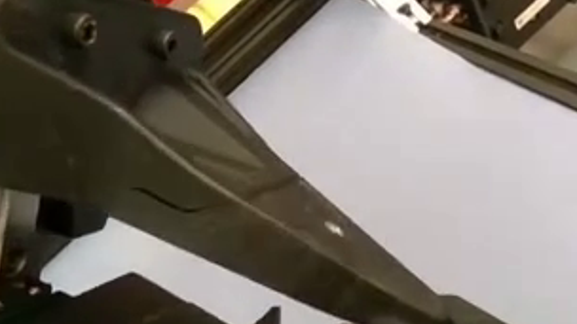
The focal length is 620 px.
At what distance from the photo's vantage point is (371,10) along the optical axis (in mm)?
456

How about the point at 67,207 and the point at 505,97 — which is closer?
the point at 67,207

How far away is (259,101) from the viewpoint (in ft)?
1.497

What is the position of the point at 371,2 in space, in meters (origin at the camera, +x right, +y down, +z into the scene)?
(0.060, -0.114, 0.457)

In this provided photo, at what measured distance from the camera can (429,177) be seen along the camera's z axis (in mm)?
336

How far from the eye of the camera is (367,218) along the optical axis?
338 mm

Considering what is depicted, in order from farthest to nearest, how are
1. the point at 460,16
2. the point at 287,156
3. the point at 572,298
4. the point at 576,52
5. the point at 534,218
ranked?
1. the point at 576,52
2. the point at 460,16
3. the point at 287,156
4. the point at 534,218
5. the point at 572,298

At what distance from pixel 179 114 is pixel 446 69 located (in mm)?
311

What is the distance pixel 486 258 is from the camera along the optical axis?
0.288 m

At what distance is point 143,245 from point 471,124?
229 millimetres

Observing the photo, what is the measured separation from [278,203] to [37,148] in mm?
36

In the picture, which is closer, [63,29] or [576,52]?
[63,29]

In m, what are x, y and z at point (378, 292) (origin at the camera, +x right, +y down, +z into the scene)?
(0.013, 0.018, 0.085)

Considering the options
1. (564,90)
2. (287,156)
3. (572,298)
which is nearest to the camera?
(572,298)

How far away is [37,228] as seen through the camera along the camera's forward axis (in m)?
0.123

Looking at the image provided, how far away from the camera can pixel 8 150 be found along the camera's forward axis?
0.292 feet

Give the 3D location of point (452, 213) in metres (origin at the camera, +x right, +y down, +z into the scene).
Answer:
(0.084, 0.027, 0.314)

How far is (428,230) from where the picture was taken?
315 millimetres

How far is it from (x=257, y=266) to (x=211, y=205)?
0.011 metres

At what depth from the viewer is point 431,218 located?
0.318 metres

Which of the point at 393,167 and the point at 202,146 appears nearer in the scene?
the point at 202,146

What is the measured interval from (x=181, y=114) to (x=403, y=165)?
10.50 inches

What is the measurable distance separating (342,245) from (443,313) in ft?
0.067
